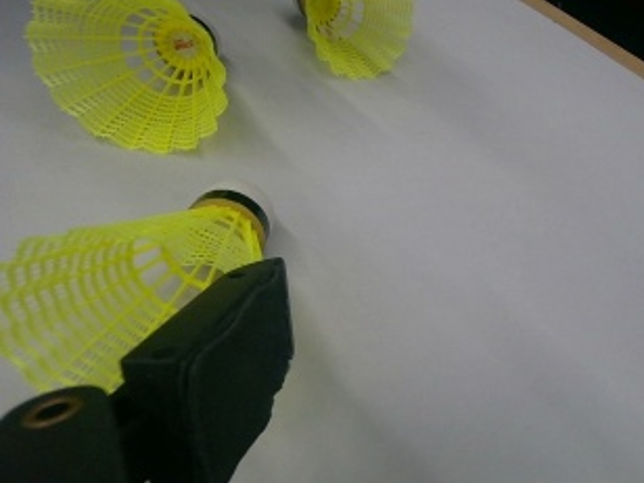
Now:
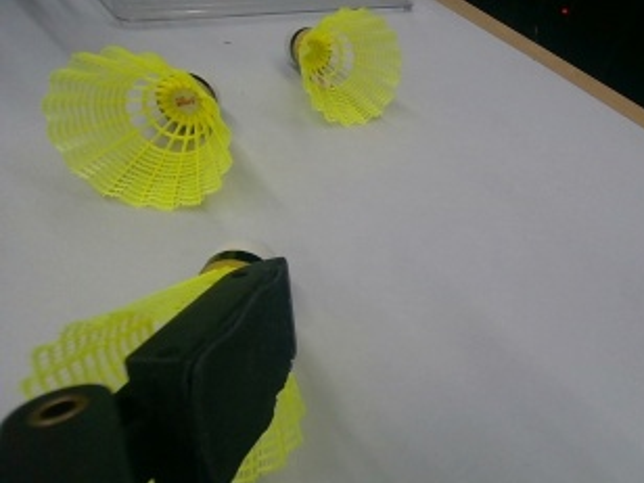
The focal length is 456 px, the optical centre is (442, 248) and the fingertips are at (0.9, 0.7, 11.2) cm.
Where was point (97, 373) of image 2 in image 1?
[76, 309]
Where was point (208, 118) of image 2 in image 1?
[206, 61]
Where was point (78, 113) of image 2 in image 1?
[68, 47]
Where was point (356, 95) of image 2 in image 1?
[365, 48]
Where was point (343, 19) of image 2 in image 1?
out of view
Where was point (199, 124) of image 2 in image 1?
[198, 69]
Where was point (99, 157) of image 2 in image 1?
[90, 96]
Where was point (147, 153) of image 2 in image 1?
[142, 96]
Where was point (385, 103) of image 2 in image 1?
[395, 57]
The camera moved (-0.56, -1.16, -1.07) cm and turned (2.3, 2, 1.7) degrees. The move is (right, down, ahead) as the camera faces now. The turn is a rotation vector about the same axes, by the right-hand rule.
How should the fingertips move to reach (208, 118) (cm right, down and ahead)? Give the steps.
Match in image 1: (206, 61)
Lens distortion: small
Without the rotation = (206, 61) rotated by (-2.3, -2, -1.7) degrees = (184, 86)
Parallax in y = 86 - 118 = -32 px
Pixels from centre = 86 - 248 = -162 px
Depth = (focal length * move down - pixels from centre * move ahead) / parallax = (456 * (-1.16) - (-162) * (-1.07)) / (-32) = (-528.96 - 173.34) / (-32) = -702.3 / (-32) = 21.9 cm
Right of the camera ~ -11.4 cm
Down from the camera ~ -6.3 cm
From the fingertips = (right, down, depth) - fingertips = (-11.4, -6.3, 21.9) - (0.9, 0.7, 11.2) = (-12.3, -7.0, 10.7) cm
Between the fingers? no
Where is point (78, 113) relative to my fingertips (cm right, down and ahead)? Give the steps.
Match in image 1: (68, 47)
Lens distortion: small
Without the rotation = (68, 47) rotated by (-2.3, -2, -1.7) degrees = (41, 74)
Parallax in y = 74 - 113 = -39 px
Pixels from centre = 74 - 248 = -174 px
Depth = (focal length * move down - pixels from centre * move ahead) / parallax = (456 * (-1.16) - (-174) * (-1.07)) / (-39) = (-528.96 - 186.18) / (-39) = -715.14 / (-39) = 18.3 cm
Right of the camera ~ -14.8 cm
Down from the camera ~ -5.5 cm
From the fingertips = (right, down, depth) - fingertips = (-14.8, -5.5, 18.3) - (0.9, 0.7, 11.2) = (-15.7, -6.2, 7.1) cm
Between the fingers? no
